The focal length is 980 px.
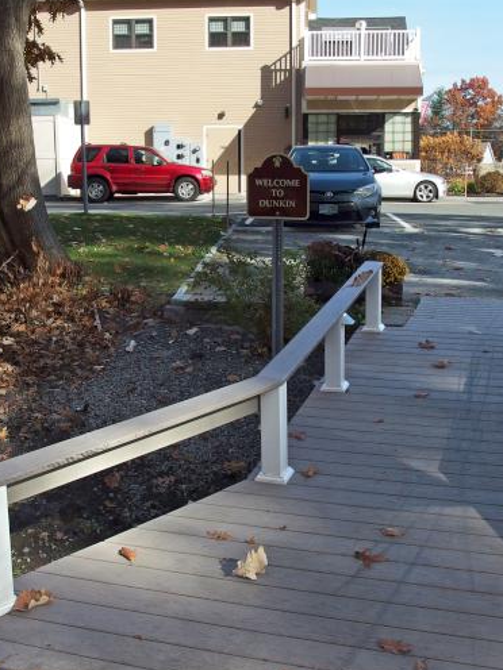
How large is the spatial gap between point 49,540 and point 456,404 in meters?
3.00

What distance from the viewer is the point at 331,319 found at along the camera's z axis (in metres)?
6.88

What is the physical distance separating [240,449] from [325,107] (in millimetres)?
27423

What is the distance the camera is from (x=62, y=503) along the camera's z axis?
20.1 feet

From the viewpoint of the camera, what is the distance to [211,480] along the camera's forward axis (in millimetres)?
6604

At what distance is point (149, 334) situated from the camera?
9.42 meters

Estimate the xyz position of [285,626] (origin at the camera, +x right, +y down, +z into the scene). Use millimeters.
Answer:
(136, 1152, 3906)

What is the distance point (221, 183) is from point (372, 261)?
2468cm

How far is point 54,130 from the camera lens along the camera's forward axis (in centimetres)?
3065

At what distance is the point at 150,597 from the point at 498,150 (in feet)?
200

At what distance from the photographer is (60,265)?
34.9 feet

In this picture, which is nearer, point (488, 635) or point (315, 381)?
point (488, 635)

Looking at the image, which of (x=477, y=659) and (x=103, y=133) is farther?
(x=103, y=133)

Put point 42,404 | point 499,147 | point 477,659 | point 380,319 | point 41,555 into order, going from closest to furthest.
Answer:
point 477,659
point 41,555
point 42,404
point 380,319
point 499,147

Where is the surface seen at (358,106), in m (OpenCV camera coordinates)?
(3.64, -7.77, 33.03)

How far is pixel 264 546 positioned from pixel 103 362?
430 cm

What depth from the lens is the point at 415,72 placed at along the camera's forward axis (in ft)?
104

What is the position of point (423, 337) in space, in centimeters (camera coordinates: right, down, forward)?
(159, 2, 904)

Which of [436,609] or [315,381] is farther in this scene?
[315,381]

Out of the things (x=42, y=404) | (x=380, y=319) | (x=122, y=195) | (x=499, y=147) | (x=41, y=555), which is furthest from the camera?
(x=499, y=147)

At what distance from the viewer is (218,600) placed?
13.5ft

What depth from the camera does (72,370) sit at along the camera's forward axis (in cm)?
845

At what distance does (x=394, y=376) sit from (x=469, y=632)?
3965mm
